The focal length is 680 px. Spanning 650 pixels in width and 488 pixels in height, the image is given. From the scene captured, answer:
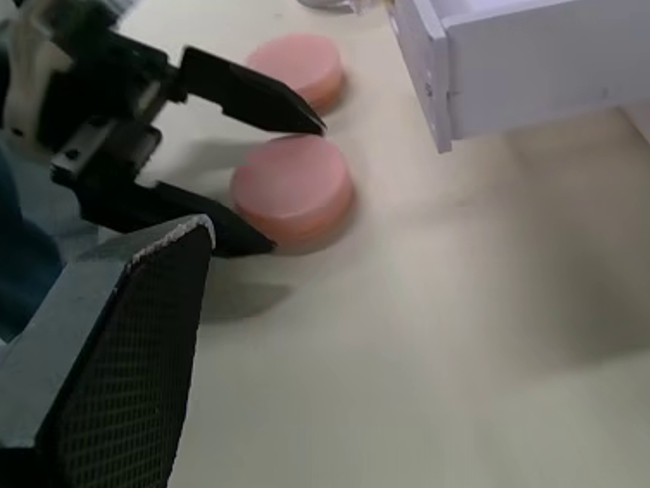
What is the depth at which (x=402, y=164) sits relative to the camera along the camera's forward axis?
1.044 feet

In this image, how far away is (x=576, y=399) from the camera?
23.0 cm

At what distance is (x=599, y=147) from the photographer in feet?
0.988

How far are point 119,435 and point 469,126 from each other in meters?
0.175

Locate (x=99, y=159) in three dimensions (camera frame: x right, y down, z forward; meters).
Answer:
(-0.086, -0.033, 0.266)

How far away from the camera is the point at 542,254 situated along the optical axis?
0.271 m

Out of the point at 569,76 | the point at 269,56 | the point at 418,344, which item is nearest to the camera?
the point at 569,76

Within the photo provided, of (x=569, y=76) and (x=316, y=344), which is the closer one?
(x=569, y=76)

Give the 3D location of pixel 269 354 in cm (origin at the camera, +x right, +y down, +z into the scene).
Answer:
(-2.0, 4.1, 26.5)

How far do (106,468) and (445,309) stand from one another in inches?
8.09

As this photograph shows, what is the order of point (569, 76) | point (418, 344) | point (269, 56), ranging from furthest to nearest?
point (269, 56) > point (418, 344) > point (569, 76)

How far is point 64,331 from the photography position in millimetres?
68

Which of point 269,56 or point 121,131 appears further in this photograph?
point 269,56

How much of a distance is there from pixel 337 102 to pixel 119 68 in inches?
4.87

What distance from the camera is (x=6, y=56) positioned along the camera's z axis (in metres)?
0.283

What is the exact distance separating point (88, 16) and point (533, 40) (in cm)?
15.6

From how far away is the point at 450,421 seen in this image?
0.767 feet

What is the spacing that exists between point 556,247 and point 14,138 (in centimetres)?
22.3

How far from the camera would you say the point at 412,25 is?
22.2 cm

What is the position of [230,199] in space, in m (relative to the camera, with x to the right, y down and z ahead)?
(-0.044, -0.022, 0.322)

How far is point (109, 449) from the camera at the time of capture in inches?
2.74

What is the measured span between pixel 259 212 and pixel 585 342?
0.141 m

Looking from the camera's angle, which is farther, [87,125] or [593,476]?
[87,125]
